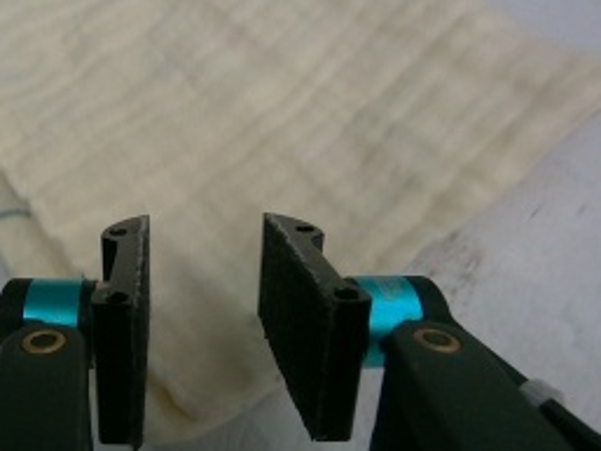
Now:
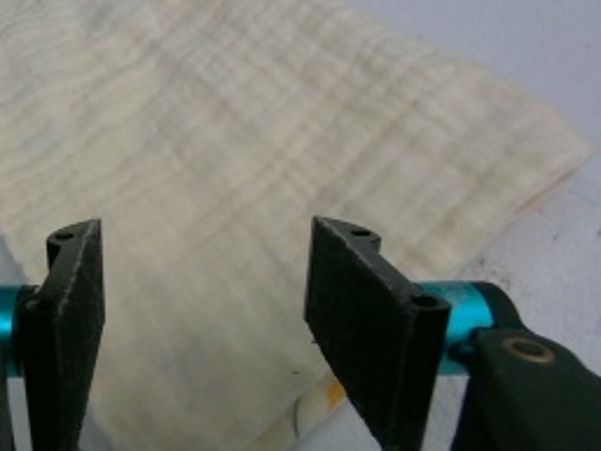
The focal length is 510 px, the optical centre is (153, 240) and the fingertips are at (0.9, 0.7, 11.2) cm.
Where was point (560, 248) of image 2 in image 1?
[537, 226]
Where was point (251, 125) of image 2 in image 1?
[272, 51]
